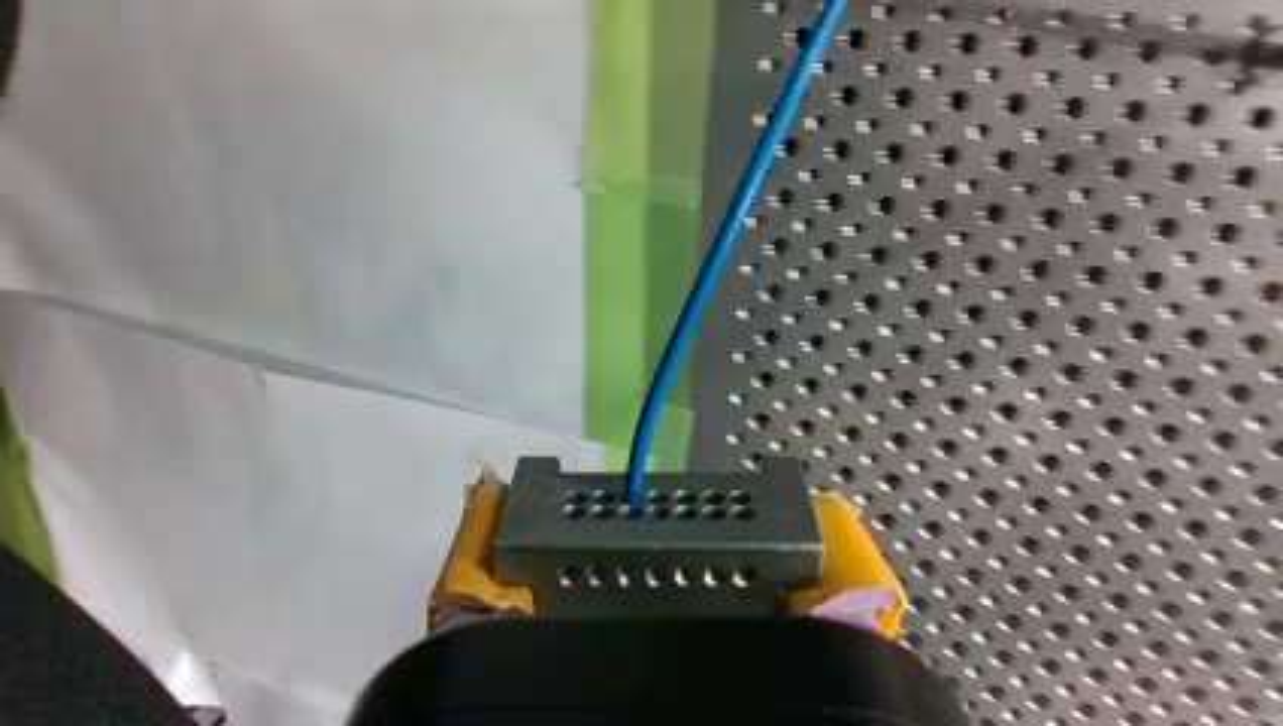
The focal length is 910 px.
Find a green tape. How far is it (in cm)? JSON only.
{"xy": [652, 37], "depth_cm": 36.0}
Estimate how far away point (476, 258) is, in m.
0.419
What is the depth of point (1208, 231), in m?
0.329
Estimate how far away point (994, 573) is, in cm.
40.3
